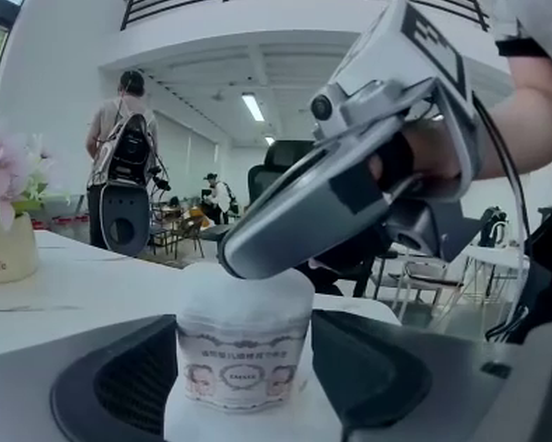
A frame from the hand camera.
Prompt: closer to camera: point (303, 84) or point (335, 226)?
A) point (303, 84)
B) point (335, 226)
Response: B

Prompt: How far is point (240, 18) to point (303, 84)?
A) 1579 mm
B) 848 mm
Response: A

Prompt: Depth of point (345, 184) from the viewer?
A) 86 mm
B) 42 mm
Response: A

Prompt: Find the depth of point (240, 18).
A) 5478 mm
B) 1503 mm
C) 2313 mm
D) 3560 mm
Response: B

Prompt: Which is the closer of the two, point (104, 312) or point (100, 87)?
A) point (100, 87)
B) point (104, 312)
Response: B

